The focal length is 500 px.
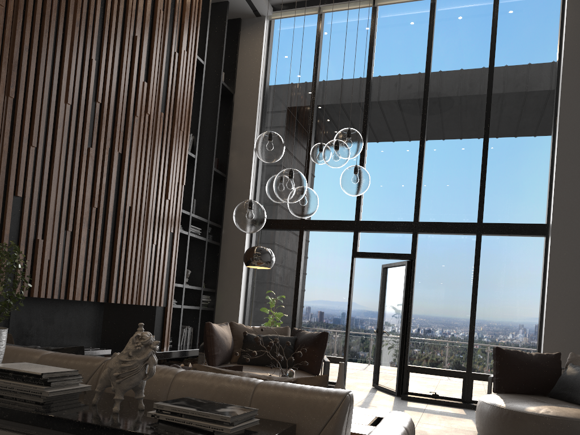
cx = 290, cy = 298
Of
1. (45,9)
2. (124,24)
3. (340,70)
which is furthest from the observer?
(340,70)

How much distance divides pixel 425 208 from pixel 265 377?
228 inches

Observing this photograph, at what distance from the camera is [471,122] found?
23.0 feet

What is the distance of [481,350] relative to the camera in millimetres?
6790

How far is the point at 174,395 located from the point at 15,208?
3.24 metres

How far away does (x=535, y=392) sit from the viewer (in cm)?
532

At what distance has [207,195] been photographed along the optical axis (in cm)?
751

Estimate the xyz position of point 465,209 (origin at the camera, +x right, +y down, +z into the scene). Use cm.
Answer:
(247, -124, 696)

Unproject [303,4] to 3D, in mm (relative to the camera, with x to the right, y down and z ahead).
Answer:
(209, -4605, 7766)

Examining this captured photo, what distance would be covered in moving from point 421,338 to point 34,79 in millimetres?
5523

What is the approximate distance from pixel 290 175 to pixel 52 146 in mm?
2485

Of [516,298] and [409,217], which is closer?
[516,298]

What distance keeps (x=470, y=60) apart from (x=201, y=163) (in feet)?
13.7

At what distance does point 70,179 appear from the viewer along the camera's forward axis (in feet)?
15.5

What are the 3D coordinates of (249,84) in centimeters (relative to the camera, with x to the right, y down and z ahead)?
(-65, -341, 793)

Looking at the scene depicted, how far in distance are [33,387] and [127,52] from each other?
484cm

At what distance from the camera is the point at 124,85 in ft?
17.4

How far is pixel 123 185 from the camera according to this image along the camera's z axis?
5365 millimetres

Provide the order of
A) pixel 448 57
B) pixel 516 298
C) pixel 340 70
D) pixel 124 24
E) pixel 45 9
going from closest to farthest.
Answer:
pixel 45 9
pixel 124 24
pixel 516 298
pixel 448 57
pixel 340 70

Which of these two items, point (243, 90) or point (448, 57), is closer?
point (448, 57)

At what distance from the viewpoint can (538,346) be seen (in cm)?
646

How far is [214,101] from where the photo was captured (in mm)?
7562

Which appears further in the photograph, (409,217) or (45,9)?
(409,217)
